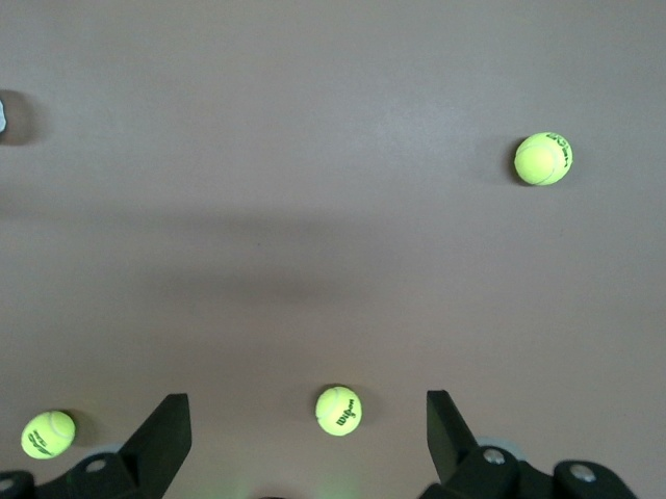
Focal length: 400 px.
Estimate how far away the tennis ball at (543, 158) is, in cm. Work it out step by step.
Actual size ~ 6.5 cm
Edge pixels: (525, 140), (562, 177)
Apparent size = sqrt((562 - 525)**2 + (177 - 140)**2) = 52 px
Depth = focal length * actual size / apparent size = 400 * 6.5 / 52 = 50.0 cm
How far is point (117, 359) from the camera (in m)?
0.642
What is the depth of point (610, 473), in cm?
9.6
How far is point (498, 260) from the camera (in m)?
0.583
